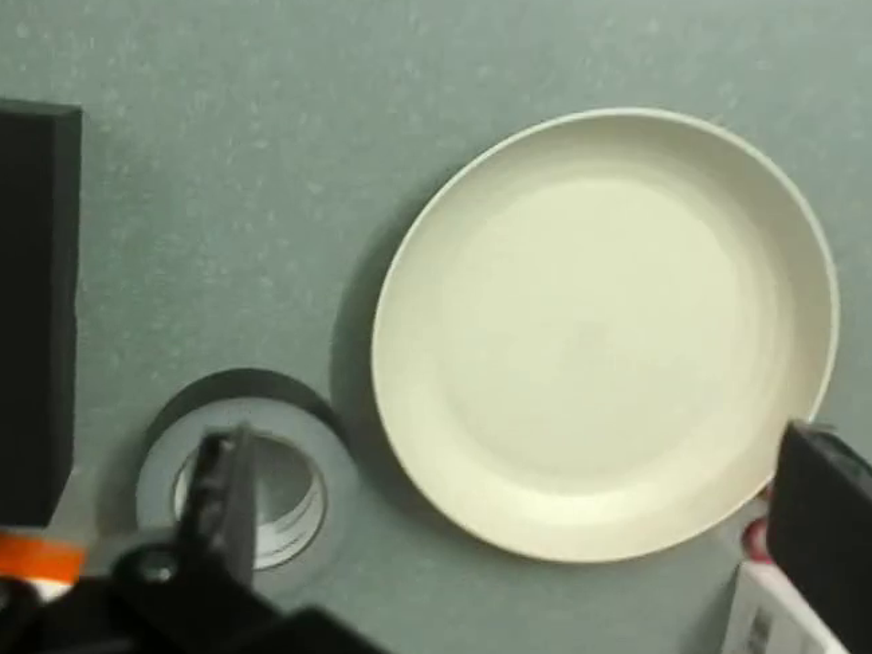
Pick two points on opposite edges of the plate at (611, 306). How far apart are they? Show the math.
Actual size ≈ 25.1 cm
Opposite edges: (465, 528), (741, 138)
Size in the image = √((741 - 465)² + (528 - 138)²) = 478 px
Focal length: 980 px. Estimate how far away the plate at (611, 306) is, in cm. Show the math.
Distance = focal length · actual size / size in the image = 980 · 25.1 / 478 = 51.5 cm
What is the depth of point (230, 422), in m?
0.506
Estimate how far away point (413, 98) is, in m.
0.520
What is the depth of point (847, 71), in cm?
53.2
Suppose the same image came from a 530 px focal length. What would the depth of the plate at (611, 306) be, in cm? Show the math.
Distance = focal length · actual size / size in the image = 530 · 25.1 / 478 = 27.8 cm
